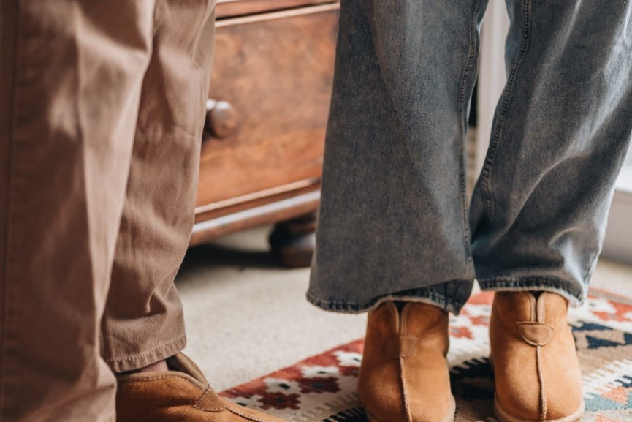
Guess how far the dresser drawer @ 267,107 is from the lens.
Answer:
Approximately 2.02m.
